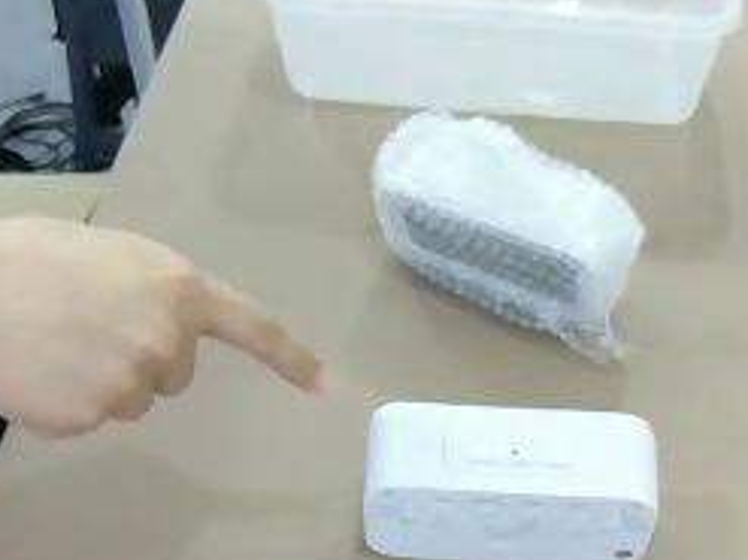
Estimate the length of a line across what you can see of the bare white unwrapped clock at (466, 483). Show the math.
Physical span ≈ 13.1 cm
Opposite edges: (364, 479), (654, 493)
Span in pixels = sqrt((654 - 364)^2 + (493 - 479)^2) = 290 px
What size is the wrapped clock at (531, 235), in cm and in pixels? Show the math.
Physical span ≈ 15.5 cm
Opposite edges: (376, 161), (627, 281)
Span in pixels = sqrt((627 - 376)^2 + (281 - 161)^2) = 278 px
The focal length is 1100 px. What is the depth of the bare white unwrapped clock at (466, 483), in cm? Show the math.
Distance = focal length * physical span / span in pixels = 1100 * 13.1 / 290 = 49.7 cm
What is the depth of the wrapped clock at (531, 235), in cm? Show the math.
Distance = focal length * physical span / span in pixels = 1100 * 15.5 / 278 = 61.3 cm
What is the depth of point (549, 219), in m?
0.565
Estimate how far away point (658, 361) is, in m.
0.603
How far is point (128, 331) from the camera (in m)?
0.405
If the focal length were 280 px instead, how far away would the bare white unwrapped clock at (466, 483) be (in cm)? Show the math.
Distance = focal length * physical span / span in pixels = 280 * 13.1 / 290 = 12.6 cm
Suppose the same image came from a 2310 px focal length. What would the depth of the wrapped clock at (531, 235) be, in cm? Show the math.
Distance = focal length * physical span / span in pixels = 2310 * 15.5 / 278 = 128.8 cm
